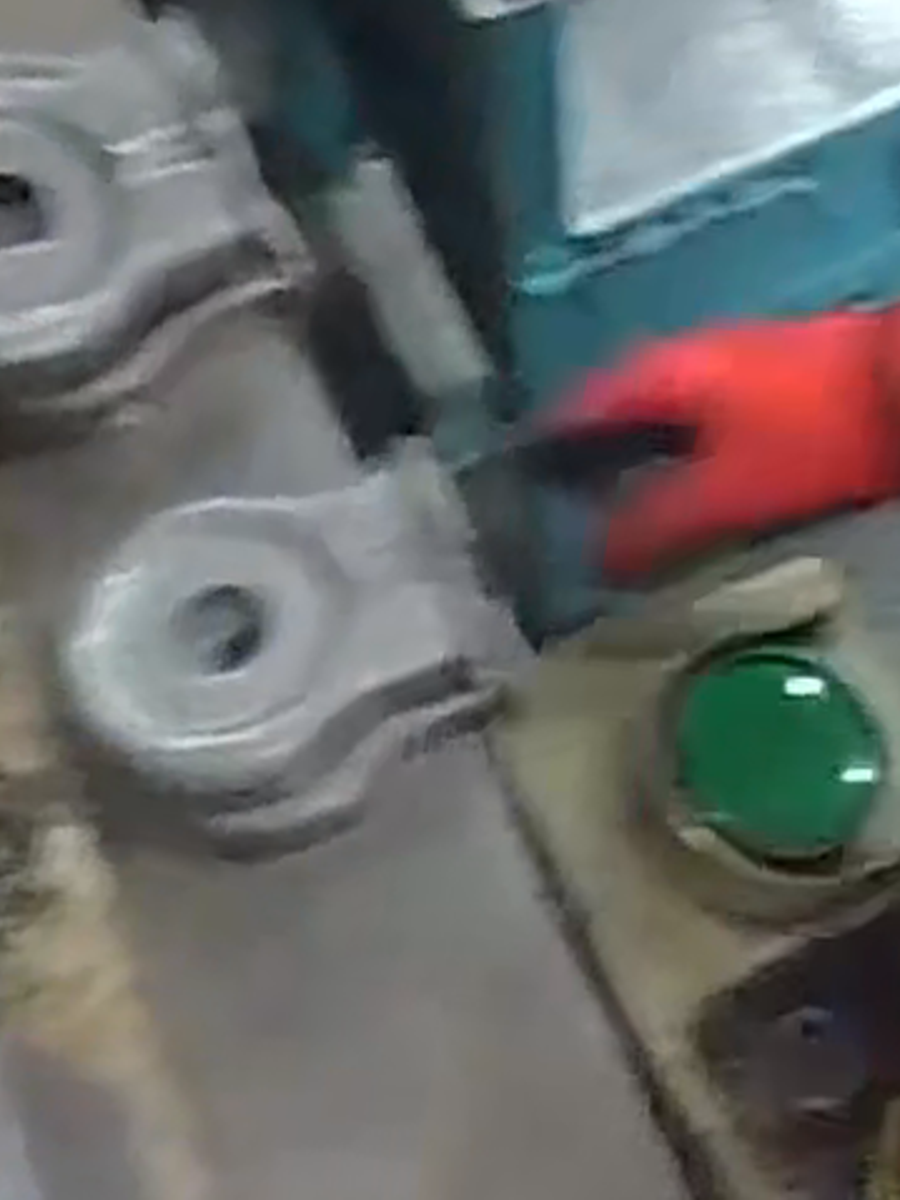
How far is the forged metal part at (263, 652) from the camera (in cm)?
59.4
